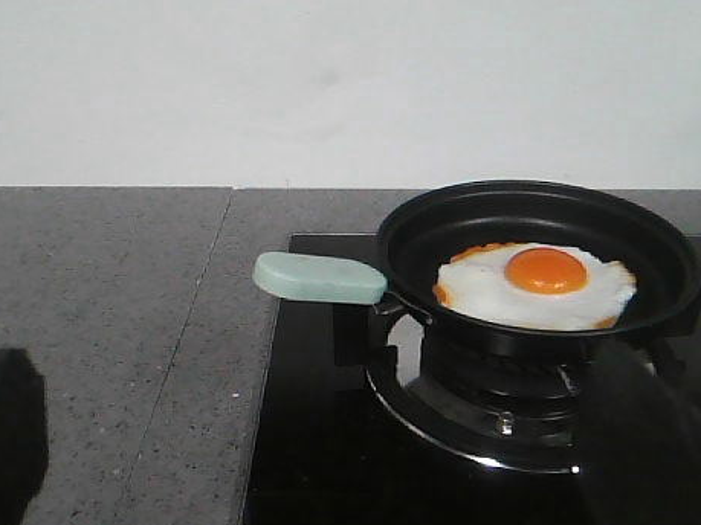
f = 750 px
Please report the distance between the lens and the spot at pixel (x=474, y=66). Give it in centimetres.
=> roughly 63.2 cm
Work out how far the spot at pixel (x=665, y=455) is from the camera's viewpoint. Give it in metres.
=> roughly 0.086 m
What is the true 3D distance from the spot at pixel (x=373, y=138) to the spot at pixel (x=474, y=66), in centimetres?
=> roughly 10.6 cm
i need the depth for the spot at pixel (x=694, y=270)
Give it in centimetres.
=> roughly 38.7 cm
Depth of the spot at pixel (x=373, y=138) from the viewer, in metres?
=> roughly 0.666 m
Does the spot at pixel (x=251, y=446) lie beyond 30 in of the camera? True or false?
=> false
